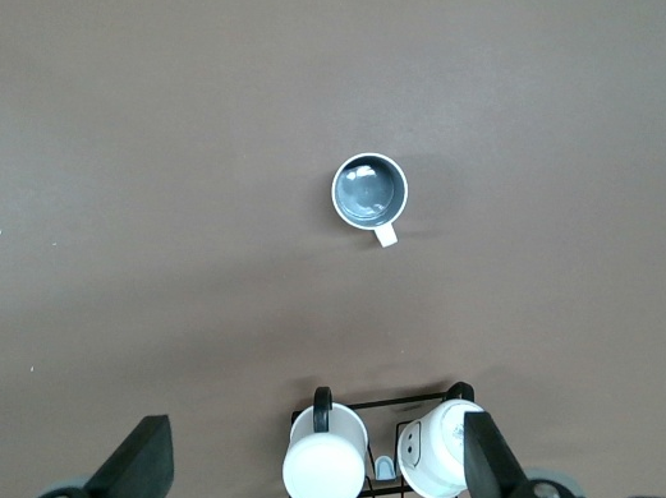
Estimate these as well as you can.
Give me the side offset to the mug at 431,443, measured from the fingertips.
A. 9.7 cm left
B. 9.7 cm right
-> B
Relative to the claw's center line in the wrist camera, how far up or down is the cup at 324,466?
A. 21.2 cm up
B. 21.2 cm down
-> B
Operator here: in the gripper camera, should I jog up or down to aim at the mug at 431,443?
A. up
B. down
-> B
